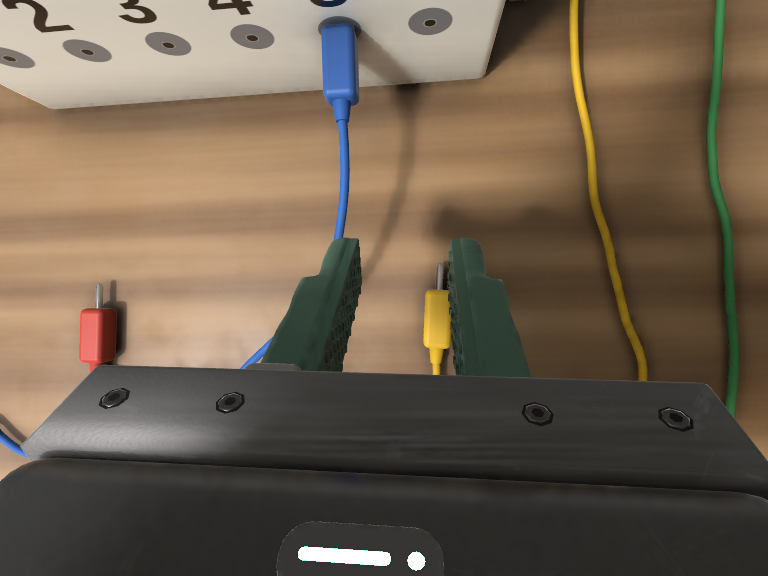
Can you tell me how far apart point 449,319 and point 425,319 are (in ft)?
0.040

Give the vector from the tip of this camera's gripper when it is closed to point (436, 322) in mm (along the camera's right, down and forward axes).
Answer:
(19, 27, 56)

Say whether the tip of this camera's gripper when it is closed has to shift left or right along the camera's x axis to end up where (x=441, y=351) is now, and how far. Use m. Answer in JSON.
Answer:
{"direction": "right", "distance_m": 0.022}

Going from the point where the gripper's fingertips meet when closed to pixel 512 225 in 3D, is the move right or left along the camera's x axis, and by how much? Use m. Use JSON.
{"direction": "right", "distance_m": 0.060}

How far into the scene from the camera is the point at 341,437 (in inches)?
2.61

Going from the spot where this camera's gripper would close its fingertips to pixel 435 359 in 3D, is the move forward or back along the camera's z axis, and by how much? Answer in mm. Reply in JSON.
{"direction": "forward", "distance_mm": 60}

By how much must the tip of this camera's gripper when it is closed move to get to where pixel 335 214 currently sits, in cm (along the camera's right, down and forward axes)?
(-3.4, -3.0, 7.5)

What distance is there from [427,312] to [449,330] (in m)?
0.014

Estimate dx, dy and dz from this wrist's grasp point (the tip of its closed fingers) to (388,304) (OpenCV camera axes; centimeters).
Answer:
(-0.5, 1.9, 7.2)

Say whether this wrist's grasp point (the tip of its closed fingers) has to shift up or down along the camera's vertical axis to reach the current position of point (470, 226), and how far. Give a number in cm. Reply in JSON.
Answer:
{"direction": "up", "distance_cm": 2.3}

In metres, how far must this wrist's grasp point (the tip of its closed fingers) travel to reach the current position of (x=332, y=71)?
0.085

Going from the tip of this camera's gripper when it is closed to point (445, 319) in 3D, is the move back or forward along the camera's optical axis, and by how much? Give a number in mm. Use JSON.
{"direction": "forward", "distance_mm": 55}

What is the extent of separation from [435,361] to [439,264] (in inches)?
1.97

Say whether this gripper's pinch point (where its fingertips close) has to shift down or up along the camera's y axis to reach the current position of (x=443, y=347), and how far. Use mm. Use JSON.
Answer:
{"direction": "down", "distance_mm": 40}

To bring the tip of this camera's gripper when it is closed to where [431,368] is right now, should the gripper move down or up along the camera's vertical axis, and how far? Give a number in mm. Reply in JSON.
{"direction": "down", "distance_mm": 53}

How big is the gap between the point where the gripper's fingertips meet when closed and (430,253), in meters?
0.073

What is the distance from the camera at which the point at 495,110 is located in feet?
0.758

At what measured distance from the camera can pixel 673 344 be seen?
0.222 metres

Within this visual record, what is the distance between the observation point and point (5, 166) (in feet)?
0.844

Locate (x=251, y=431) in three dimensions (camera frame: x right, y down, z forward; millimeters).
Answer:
(-21, 22, 68)
